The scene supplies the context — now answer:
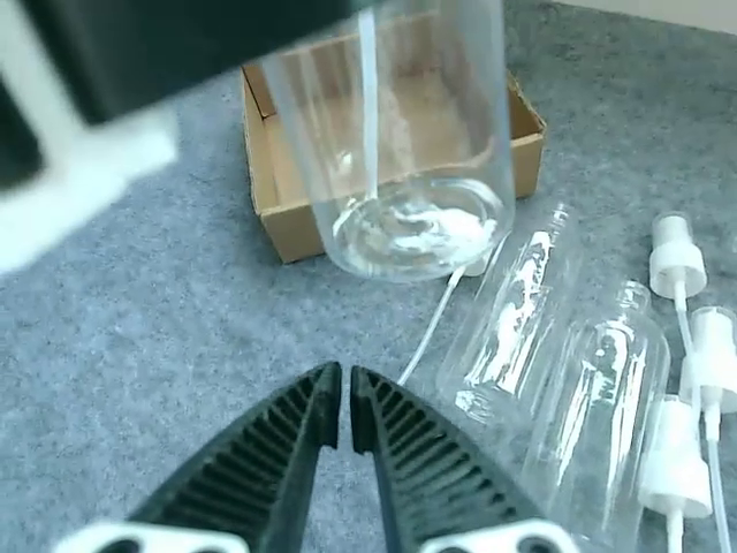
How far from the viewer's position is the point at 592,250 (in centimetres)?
27.3

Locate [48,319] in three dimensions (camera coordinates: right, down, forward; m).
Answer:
(-0.190, 0.024, 0.298)

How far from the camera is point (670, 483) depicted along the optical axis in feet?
0.611

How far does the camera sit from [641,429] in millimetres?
216

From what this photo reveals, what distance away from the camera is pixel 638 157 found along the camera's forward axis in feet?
1.009

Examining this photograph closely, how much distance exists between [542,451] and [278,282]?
0.161 m

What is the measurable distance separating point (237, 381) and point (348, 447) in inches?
2.64

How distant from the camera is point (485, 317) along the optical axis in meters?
0.258

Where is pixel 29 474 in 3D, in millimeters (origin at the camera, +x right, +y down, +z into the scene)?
(-165, 92, 243)

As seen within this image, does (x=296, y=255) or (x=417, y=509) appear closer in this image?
(x=417, y=509)

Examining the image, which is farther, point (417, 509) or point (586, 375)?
point (586, 375)

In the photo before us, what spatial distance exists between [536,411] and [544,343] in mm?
34

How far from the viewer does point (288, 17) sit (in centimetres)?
10.2

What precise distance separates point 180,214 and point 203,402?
13.7 cm

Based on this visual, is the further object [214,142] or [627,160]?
[214,142]

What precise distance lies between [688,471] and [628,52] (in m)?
0.298

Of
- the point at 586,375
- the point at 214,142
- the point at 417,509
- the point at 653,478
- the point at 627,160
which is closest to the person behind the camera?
the point at 417,509

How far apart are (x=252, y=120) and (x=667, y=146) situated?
0.837ft

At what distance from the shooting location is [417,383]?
24.3cm

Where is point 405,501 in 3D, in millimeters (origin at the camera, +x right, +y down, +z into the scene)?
(4, 36, 84)

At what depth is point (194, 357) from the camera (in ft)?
0.883

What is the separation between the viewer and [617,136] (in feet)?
1.050

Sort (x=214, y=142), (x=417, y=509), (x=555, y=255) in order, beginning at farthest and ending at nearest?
(x=214, y=142)
(x=555, y=255)
(x=417, y=509)
